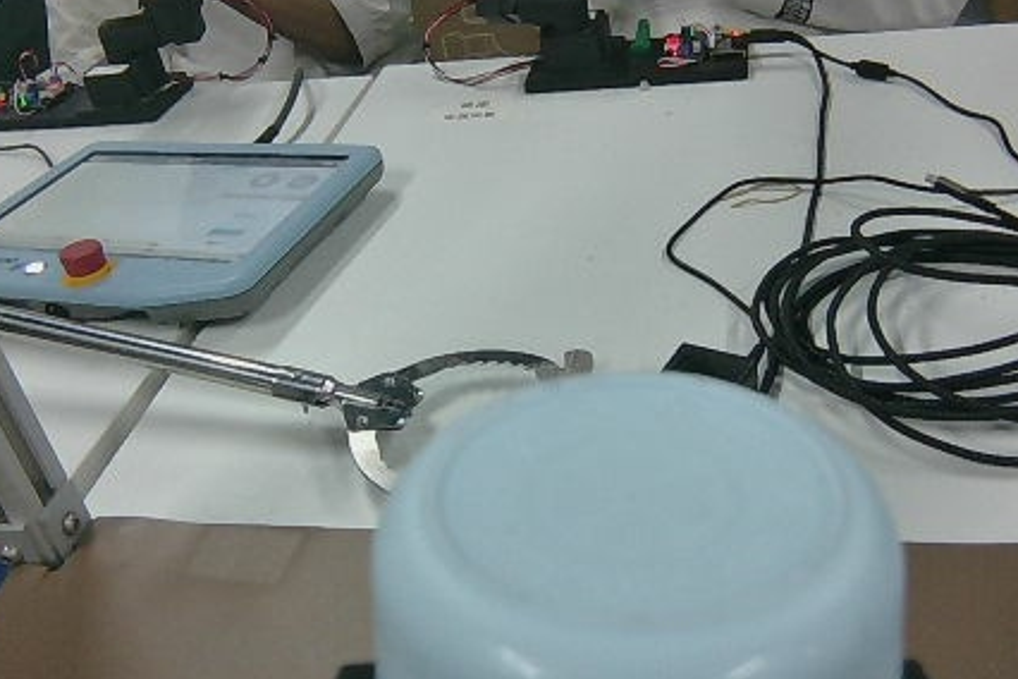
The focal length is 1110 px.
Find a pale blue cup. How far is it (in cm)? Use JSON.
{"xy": [636, 629], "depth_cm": 10.3}
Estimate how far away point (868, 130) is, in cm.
84.9
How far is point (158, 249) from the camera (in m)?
0.78
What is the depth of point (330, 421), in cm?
64.3
